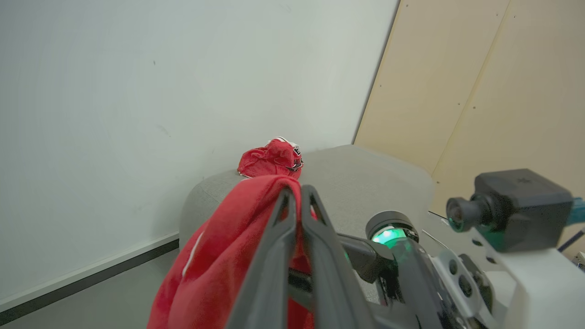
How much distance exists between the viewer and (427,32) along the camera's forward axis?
1.319 meters

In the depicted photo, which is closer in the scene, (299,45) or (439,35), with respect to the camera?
(299,45)

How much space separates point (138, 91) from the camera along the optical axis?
0.507m

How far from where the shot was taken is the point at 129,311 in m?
0.542

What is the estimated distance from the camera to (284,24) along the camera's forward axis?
2.569ft

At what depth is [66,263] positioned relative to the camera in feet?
1.684

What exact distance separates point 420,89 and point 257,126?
1136mm

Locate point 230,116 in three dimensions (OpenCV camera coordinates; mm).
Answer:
(-196, -138, 747)

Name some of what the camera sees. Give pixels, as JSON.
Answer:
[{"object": "cloth", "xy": [219, 256]}]

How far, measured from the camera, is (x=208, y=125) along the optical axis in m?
0.693

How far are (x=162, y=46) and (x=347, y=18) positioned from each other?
89.6 cm

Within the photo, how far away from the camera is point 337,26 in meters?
1.031

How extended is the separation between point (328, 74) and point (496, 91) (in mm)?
910

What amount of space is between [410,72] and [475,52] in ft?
1.121

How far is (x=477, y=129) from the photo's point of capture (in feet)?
4.042

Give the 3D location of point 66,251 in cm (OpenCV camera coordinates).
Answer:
(-52.3, 21.9, 50.5)

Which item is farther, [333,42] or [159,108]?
[333,42]

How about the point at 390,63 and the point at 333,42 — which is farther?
the point at 390,63
